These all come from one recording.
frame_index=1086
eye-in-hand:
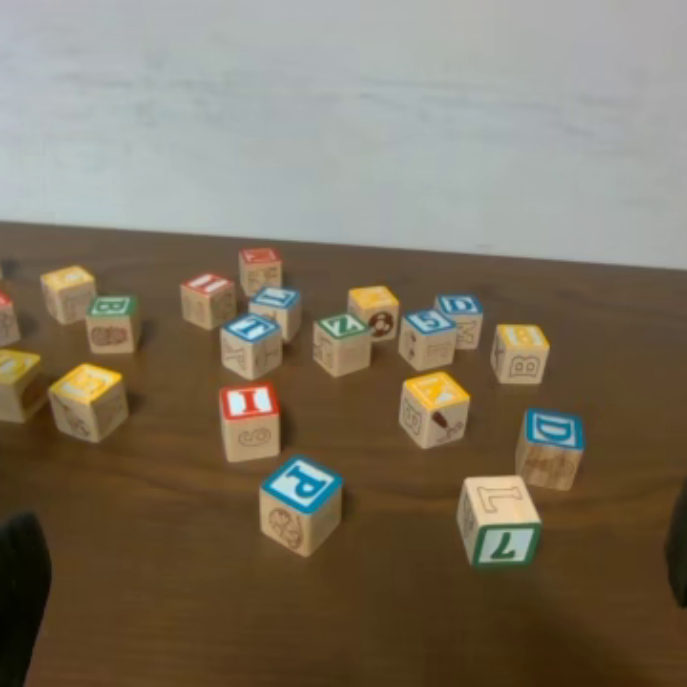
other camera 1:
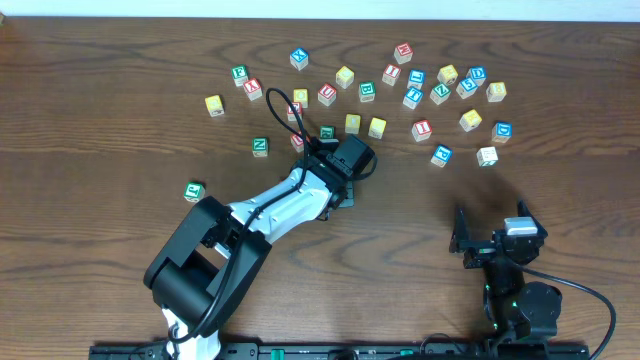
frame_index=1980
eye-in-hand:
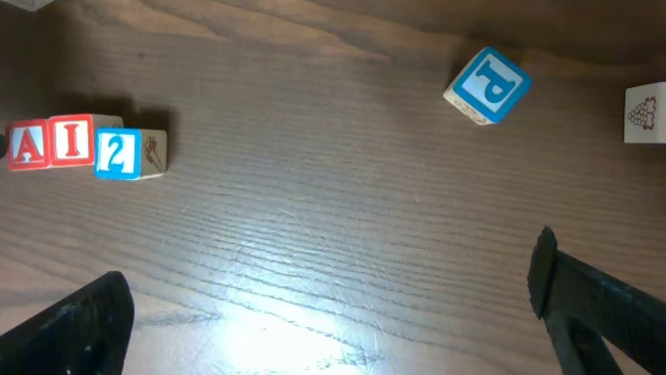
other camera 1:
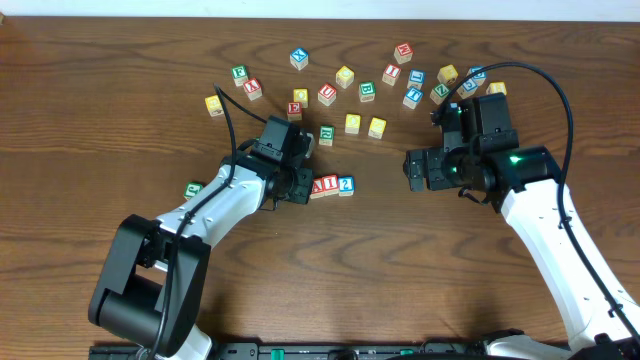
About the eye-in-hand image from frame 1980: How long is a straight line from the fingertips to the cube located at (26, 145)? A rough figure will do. 9 inches.
